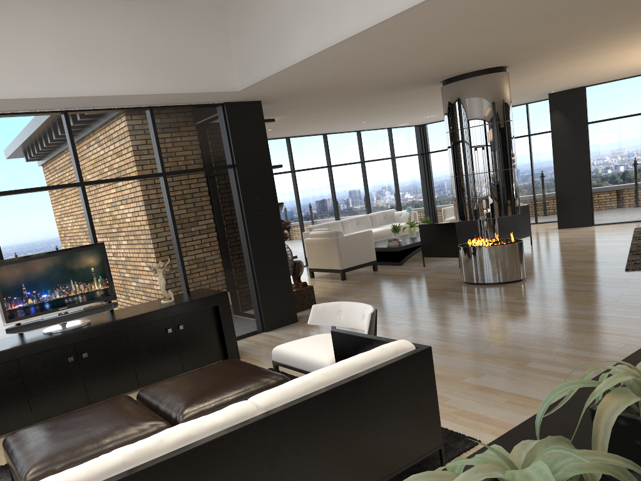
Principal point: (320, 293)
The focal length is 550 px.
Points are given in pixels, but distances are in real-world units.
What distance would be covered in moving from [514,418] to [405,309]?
3.33 meters

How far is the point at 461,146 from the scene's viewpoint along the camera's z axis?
7214 millimetres

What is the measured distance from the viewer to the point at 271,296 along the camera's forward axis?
6818 millimetres

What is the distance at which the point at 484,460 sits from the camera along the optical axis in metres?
0.75

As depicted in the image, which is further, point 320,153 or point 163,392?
point 320,153

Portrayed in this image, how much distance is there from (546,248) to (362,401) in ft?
25.9

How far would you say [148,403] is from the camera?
12.2ft

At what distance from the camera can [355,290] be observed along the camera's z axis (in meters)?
8.54

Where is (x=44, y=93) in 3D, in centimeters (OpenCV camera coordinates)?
(-235, -171, 471)

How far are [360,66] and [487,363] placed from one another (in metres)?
3.14

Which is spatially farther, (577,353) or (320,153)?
(320,153)

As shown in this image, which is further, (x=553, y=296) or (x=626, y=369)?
(x=553, y=296)

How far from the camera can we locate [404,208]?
13700 mm

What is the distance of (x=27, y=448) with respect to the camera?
3113 millimetres

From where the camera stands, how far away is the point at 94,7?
4.90 m

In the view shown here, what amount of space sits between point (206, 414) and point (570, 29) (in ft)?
16.1

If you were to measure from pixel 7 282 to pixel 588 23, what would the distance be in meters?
5.77

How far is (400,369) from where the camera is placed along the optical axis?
9.05 ft

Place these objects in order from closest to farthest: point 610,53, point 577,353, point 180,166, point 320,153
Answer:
point 577,353, point 180,166, point 610,53, point 320,153

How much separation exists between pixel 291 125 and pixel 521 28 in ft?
17.1

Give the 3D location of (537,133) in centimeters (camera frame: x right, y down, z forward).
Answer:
(489, -362, 1246)

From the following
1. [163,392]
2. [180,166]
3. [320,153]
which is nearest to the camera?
[163,392]

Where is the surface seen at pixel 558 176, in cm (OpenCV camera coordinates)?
(488, -239, 1132)
